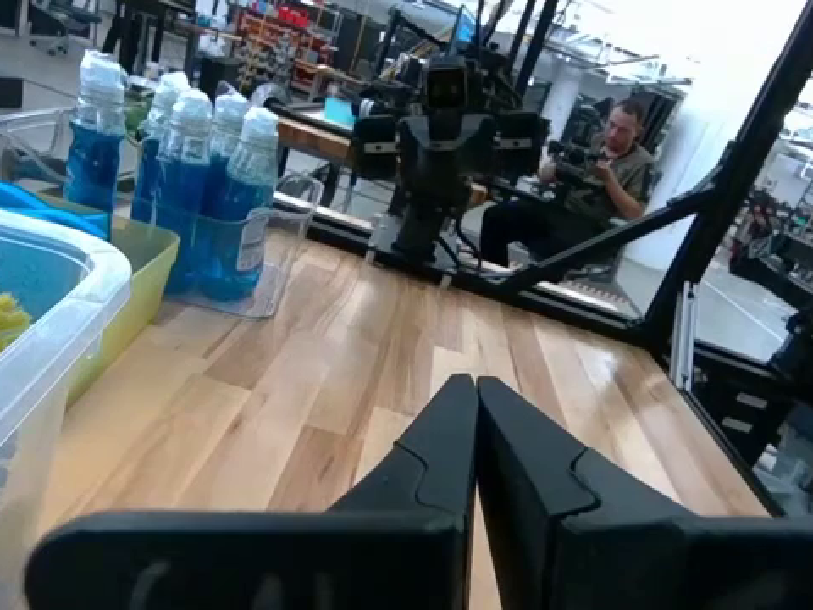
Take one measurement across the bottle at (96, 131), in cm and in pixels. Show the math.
Actual size ≈ 12.2 cm
Edges: (86, 205), (107, 54)
Apparent size = sqrt((107 - 86)^2 + (205 - 54)^2) = 152 px
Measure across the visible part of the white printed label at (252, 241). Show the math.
Actual size ≈ 5.4 cm
Edges: (248, 269), (258, 209)
Apparent size = sqrt((258 - 248)^2 + (269 - 209)^2) = 61 px
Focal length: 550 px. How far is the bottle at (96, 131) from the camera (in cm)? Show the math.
Depth = focal length * actual size / apparent size = 550 * 12.2 / 152 = 44.1 cm
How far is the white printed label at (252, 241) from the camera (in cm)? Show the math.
Depth = focal length * actual size / apparent size = 550 * 5.4 / 61 = 48.7 cm
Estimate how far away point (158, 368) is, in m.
0.35
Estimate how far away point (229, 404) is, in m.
0.34
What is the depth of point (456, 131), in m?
0.54
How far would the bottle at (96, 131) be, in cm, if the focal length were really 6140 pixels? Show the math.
Depth = focal length * actual size / apparent size = 6140 * 12.2 / 152 = 492.8 cm
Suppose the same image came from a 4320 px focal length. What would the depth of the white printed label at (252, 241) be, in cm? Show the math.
Depth = focal length * actual size / apparent size = 4320 * 5.4 / 61 = 382.4 cm
